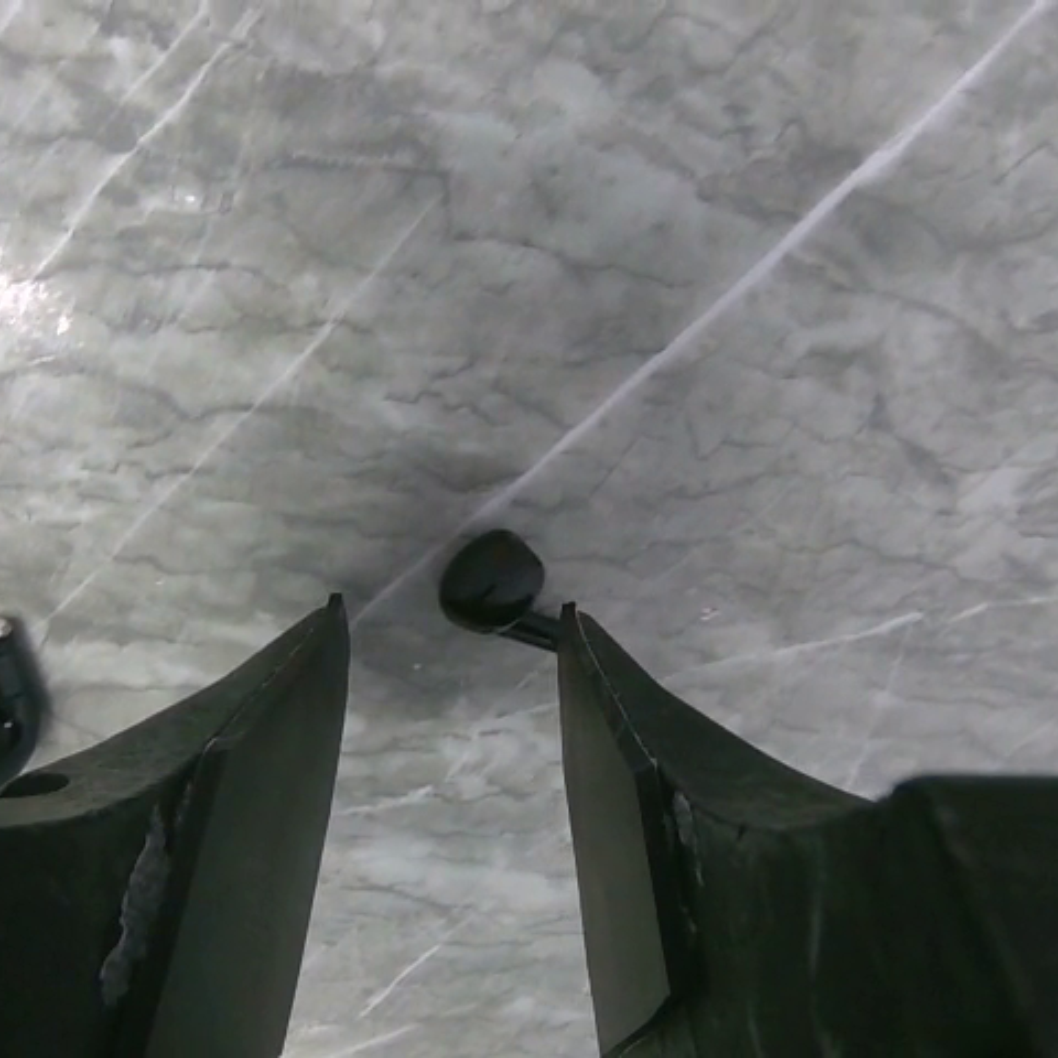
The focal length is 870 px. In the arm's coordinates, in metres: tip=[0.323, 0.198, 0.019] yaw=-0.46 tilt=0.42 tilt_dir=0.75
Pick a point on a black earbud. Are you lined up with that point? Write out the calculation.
Black earbud: pixel (494, 578)
Where the gripper would land: (443, 611)
Error right in the image ~ 0.009 m
Error up in the image ~ 0.007 m
Image right, in the arm's axes = (cos(yaw), sin(yaw)) = (cos(-0.46), sin(-0.46)) = (0.896, -0.444)
Image up, in the arm's axes = (-sin(yaw), cos(yaw)) = (0.444, 0.896)
Move = error right * image right + error up * image up = 0.009 * (0.896, -0.444) + 0.007 * (0.444, 0.896) = (0.011, 0.002) m
Goal = tip + move = (0.323, 0.198) + (0.011, 0.002) = (0.334, 0.200) m
Distance to move = sqrt(0.011**2 + 0.002**2) = 0.011 m
Lined up (within 0.02 m)? 0.011 < 0.02, so yes
